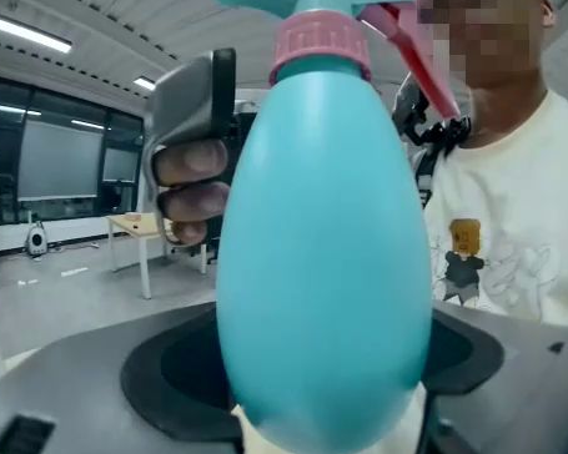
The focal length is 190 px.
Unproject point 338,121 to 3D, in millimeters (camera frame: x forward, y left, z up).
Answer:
(53, -17, 34)

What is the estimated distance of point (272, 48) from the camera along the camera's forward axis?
64.84 inches

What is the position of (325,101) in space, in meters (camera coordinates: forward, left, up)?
(0.054, -0.013, 0.042)

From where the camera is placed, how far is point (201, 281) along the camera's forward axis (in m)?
2.638

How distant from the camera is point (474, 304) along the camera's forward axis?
0.151 metres

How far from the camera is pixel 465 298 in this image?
16.4cm

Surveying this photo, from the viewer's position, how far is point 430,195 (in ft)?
0.776

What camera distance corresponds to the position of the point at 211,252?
3.590 meters

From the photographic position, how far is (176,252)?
3.442m

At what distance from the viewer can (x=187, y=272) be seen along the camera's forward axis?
281.0cm

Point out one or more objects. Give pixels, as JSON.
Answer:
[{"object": "pink collar", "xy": [318, 46]}]
